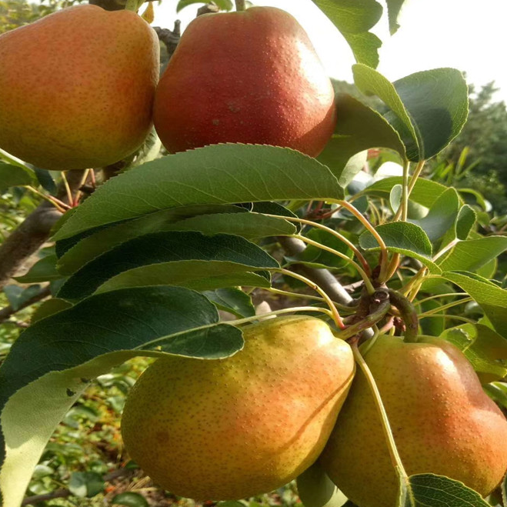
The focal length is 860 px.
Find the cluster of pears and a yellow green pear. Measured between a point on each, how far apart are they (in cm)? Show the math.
Cluster of pears: at (312, 418), depth ≈ 30.8 cm
Yellow green pear: at (239, 411), depth ≈ 29.5 cm
Offset across the image ≈ 2.6 cm
Depth offset = 30.8 - 29.5 = 1.3 cm
Total distance = √(offset across the image² + depth offset²) = √(2.6² + 1.3²) = 2.9 cm
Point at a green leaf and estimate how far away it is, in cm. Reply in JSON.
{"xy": [206, 183], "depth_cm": 29.3}
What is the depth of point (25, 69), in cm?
30.6
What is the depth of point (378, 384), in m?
0.324
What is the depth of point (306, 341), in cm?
31.9
